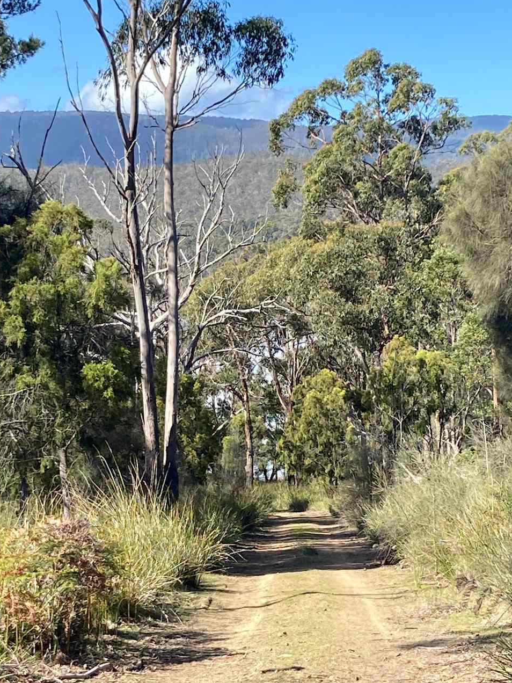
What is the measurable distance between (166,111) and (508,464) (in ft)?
34.6

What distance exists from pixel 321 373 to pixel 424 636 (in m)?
22.8

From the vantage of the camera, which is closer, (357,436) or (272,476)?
(357,436)

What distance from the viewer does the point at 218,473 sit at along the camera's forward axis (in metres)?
25.7

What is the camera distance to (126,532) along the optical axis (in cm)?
1029

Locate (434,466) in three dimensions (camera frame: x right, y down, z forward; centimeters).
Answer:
(275, 193, 1331)

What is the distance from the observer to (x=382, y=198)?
37.2 metres

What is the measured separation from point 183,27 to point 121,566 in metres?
13.7

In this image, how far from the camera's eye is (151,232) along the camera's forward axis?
930 inches

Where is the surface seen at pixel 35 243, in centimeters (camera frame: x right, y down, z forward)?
(-435, -193, 1705)

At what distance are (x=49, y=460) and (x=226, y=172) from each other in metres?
7.27

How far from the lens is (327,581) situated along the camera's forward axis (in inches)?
469

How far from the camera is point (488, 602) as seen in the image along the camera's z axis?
8.64 metres

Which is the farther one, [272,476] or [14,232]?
[272,476]

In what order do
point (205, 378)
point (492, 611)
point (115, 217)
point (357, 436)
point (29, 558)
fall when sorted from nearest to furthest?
point (29, 558), point (492, 611), point (115, 217), point (357, 436), point (205, 378)

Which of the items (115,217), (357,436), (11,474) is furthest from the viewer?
(357,436)

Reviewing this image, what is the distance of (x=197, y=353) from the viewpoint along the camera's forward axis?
119 ft

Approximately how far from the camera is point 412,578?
38.2 feet

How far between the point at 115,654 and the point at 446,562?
4.74 meters

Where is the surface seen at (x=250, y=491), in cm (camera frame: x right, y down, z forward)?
(-16, 417, 2398)

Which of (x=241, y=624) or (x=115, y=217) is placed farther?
(x=115, y=217)

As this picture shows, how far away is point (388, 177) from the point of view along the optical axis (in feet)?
123

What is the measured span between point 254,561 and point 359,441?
9526 millimetres
